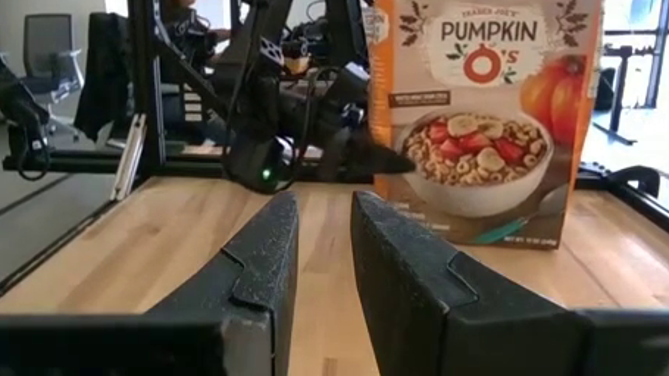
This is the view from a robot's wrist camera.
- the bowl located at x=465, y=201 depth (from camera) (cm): 53
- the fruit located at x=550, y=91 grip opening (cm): 6
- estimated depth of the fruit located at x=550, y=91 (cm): 47
